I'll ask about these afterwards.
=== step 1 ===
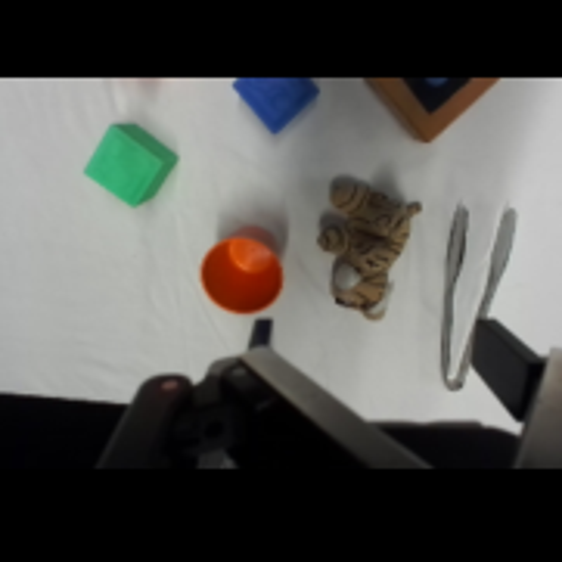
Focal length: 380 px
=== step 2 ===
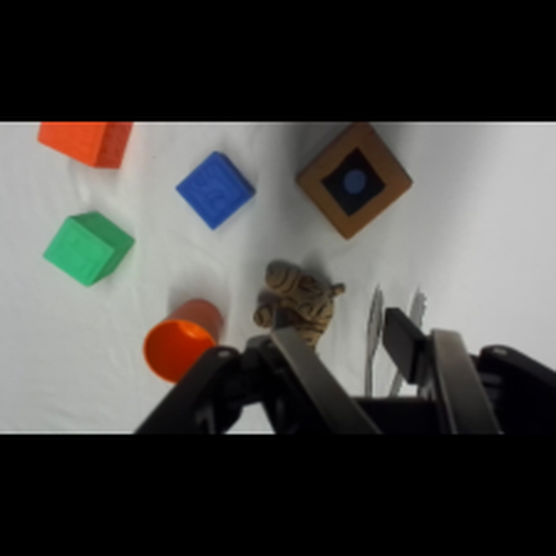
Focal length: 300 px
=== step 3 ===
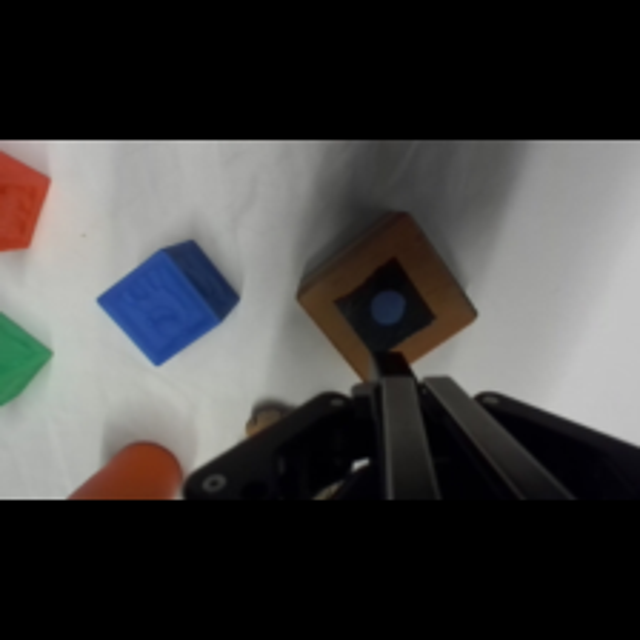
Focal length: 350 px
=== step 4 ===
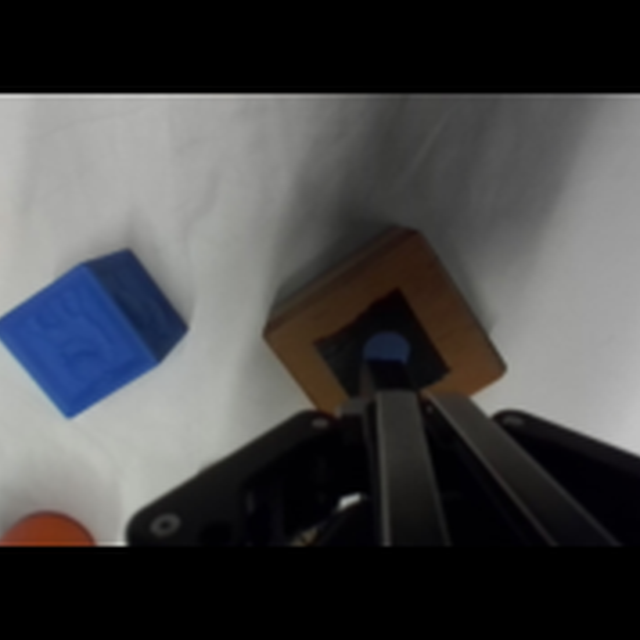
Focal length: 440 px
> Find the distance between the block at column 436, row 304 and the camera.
The block at column 436, row 304 sits about 208 millimeters away.
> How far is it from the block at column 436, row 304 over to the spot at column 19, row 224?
Estimated: 223 millimeters.
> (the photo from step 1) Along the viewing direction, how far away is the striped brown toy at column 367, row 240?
382 millimeters.
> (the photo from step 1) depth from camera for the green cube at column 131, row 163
I'd estimate 366 millimeters.
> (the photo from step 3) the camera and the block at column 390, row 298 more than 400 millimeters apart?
no
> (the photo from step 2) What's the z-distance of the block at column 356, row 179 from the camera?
I'd say 313 millimeters.
